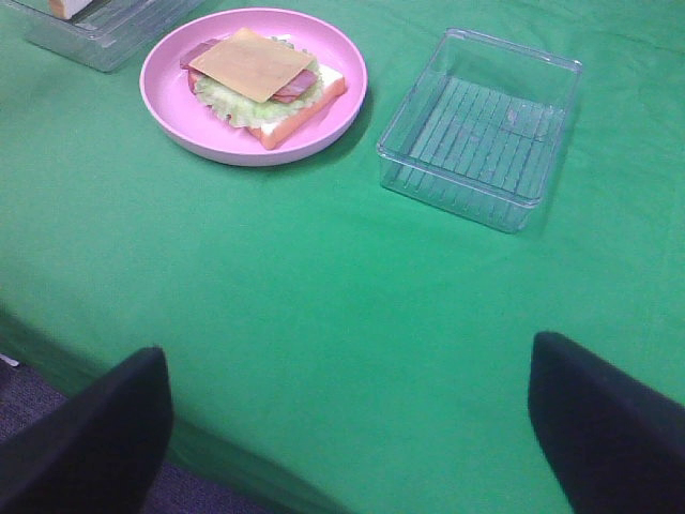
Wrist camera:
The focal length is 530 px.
Is pixel 513,29 or is pixel 300,102 the farther one from the camera?
Options: pixel 513,29 | pixel 300,102
pixel 513,29
Let me check the distance from pixel 333,329 to pixel 490,55.
Options: 216 mm | 328 mm
328 mm
Roughly how much farther back than pixel 679,386 is pixel 597,97?
Options: 174 mm | 110 mm | 277 mm | 69 mm
174 mm
Say the depth of pixel 490,55.
Options: 244 mm | 534 mm
534 mm
